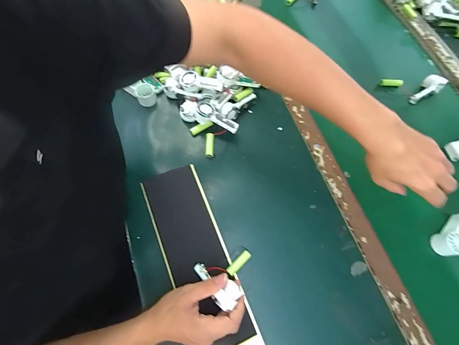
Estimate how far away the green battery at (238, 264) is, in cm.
43.3
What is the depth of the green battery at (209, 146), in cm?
51.1
